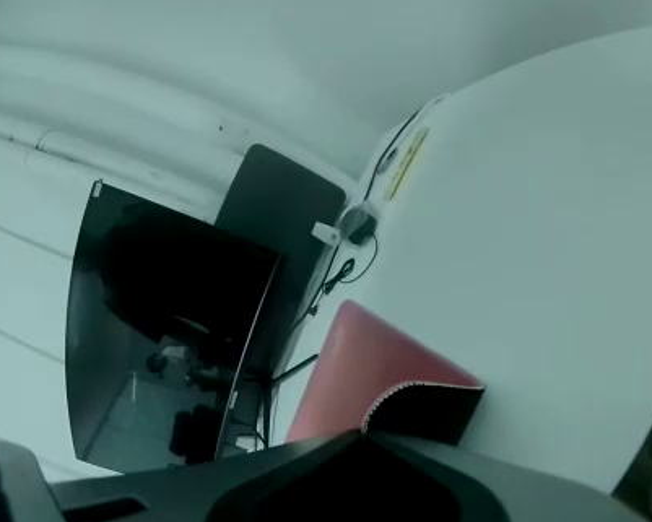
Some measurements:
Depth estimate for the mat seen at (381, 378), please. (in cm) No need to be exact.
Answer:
About 25 cm.
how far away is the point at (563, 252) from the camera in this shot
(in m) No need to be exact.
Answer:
About 0.13 m.
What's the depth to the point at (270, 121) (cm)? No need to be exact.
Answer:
About 62 cm.
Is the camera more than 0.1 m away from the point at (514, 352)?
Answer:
Yes.
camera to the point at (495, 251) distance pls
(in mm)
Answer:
About 190 mm.
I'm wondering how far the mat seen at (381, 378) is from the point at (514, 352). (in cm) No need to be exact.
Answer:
About 15 cm.
